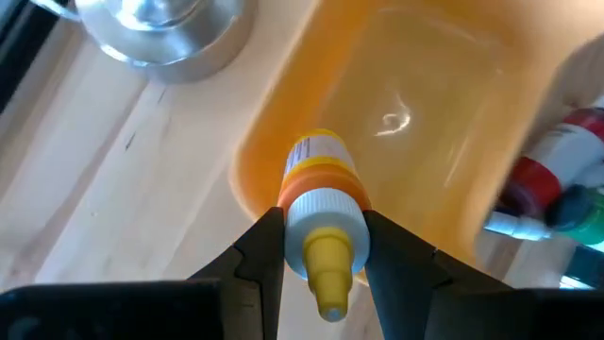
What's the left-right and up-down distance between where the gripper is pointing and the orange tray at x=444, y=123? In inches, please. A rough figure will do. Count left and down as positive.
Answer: [-4, +0]
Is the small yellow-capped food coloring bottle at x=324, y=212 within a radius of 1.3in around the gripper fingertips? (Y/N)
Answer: Y
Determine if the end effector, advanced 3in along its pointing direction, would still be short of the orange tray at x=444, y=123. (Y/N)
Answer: Y
